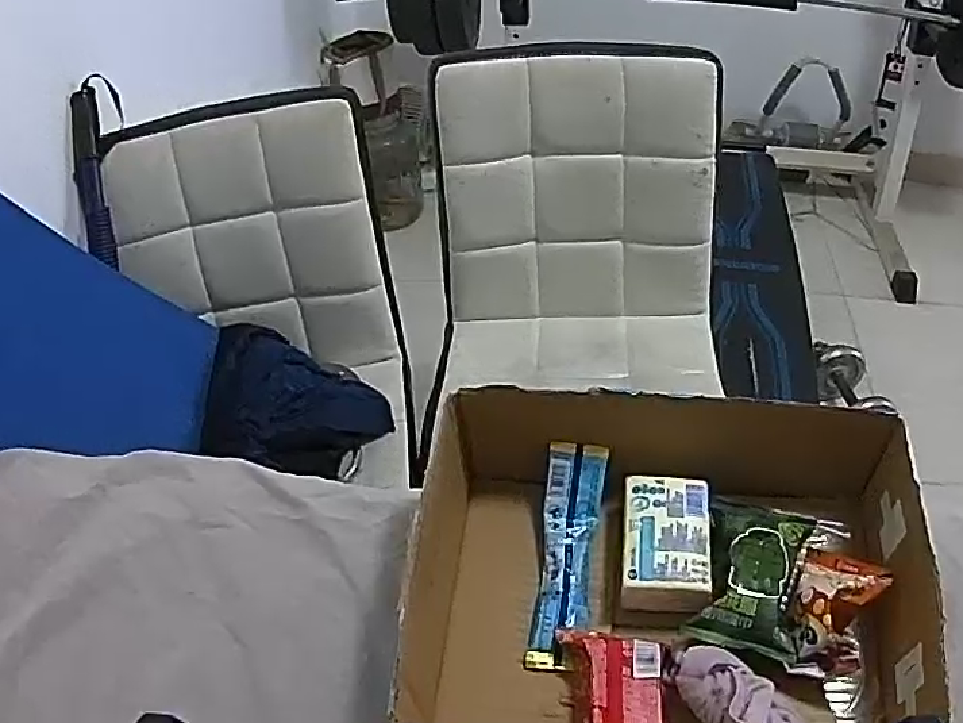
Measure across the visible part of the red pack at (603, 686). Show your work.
Physical span ≈ 6.0 cm
Endpoints: (572, 687), (661, 686)
Span in pixels = √((661 - 572)² + (687 - 686)²) = 89 px
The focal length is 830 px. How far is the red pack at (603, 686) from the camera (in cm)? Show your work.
Depth = focal length × physical span / span in pixels = 830 × 6.0 / 89 = 56.0 cm
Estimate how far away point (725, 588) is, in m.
0.567
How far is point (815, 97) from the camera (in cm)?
198.5
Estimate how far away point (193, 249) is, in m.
1.046
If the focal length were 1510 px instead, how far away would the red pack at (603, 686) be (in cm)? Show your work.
Depth = focal length × physical span / span in pixels = 1510 × 6.0 / 89 = 101.8 cm
